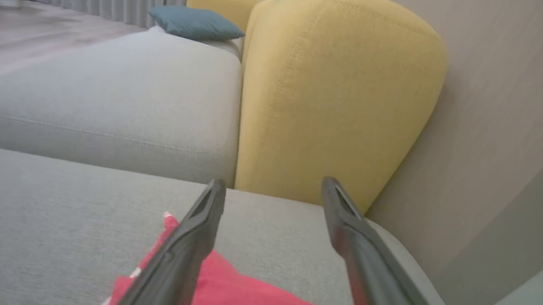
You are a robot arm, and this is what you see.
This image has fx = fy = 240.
In this photo, does the beige wall seen at (493, 118) lie less than 0.25 m from the point the shot was taken from?
No.
In this photo, does the spot at (504, 133) lie less than 0.24 m from the point the shot was taken from?
No.
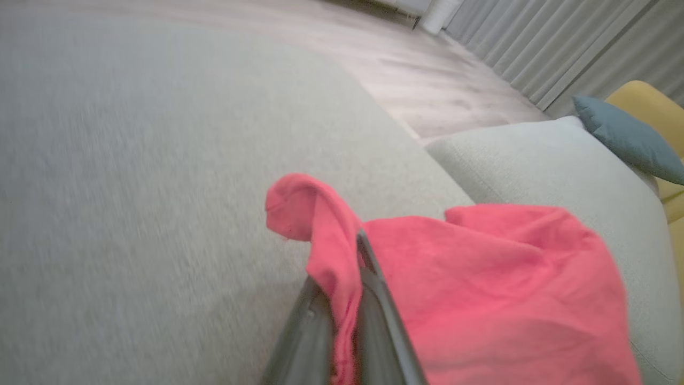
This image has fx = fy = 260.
In this photo, does the spot at (320, 166) lie less than 0.5 m from the point the shot was taken from?
Yes.
In this photo, does the spot at (131, 177) lie less than 0.25 m from the point the shot was taken from?
Yes.
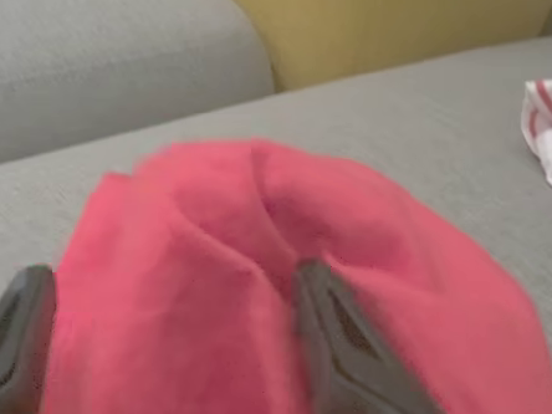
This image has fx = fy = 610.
In this photo, does the spot at (464, 397) lie less than 0.05 m from the point the shot was taken from?
No.
In this photo, does the spot at (119, 6) lie less than 0.23 m from the point the shot was taken from?
No.
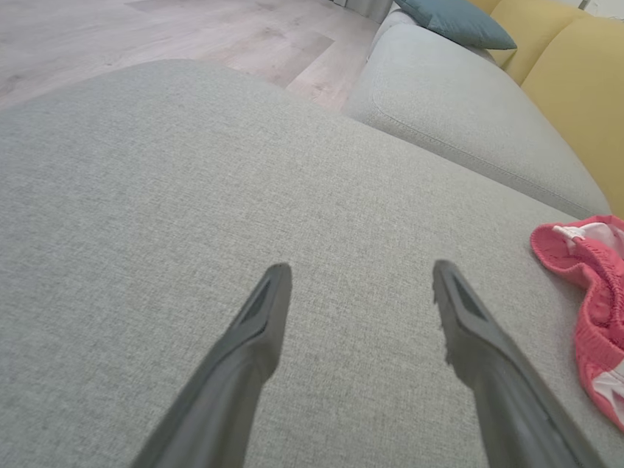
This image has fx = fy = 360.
In this photo, does the blue pillow seen at (451, 17) lie less than 0.8 m from the point the shot was taken from?
No.
In this photo, does the spot at (359, 336) lie less than 0.1 m from the point the shot was taken from?
No.
